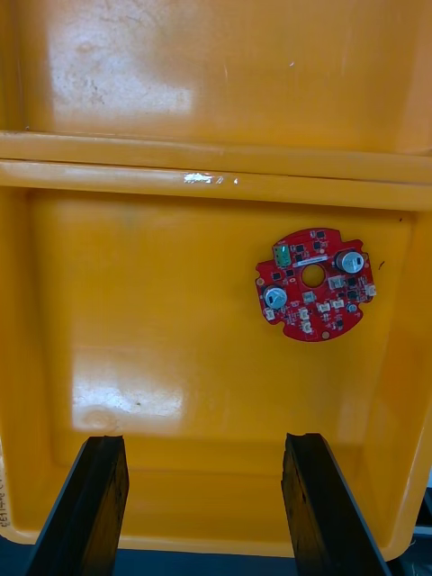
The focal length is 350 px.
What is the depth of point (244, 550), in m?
0.293
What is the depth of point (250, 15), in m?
0.236
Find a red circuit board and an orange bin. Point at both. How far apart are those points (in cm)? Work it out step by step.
Red circuit board: pixel (335, 307), depth: about 28.2 cm
Orange bin: pixel (139, 191), depth: about 21.0 cm
Offset in the image plane: about 16.1 cm
Depth offset = 28.2 - 21.0 = 7.2 cm
Distance = sqrt(offset in the image plane^2 + depth offset^2) = sqrt(16.1^2 + 7.2^2) = 17.6 cm
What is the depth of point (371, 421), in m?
0.323
